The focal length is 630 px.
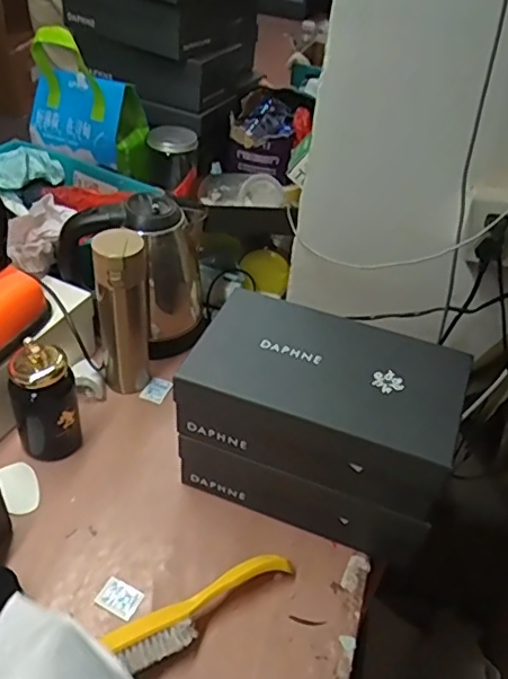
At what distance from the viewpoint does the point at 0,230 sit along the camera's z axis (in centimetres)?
76.4

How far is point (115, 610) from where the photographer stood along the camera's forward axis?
664mm

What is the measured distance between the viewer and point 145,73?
1.217 metres

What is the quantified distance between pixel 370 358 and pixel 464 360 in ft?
0.382

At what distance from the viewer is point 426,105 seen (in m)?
0.725

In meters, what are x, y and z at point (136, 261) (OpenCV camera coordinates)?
(-0.145, -0.097, 0.778)

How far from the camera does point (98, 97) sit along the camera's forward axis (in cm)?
107.0

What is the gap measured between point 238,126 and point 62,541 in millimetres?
874

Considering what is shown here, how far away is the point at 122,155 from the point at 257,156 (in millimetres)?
269

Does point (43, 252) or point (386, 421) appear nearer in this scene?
point (386, 421)

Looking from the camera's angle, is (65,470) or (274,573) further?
(65,470)

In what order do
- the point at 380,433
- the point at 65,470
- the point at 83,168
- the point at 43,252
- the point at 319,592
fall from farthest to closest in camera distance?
the point at 83,168, the point at 43,252, the point at 65,470, the point at 319,592, the point at 380,433

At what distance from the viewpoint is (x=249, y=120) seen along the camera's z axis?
1302 millimetres

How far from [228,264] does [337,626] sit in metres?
0.628

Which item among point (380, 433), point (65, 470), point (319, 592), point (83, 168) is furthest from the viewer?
point (83, 168)

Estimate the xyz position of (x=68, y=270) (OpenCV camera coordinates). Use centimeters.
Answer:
(-26.8, -10.0, 90.5)

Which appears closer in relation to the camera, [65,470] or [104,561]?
[104,561]

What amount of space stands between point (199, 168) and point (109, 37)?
1.005 feet

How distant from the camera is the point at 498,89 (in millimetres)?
679

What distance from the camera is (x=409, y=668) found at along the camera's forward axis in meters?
1.110

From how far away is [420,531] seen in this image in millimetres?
676

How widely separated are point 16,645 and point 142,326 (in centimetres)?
47.7

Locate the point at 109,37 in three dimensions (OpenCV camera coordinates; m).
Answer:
(-0.274, -0.571, 1.205)
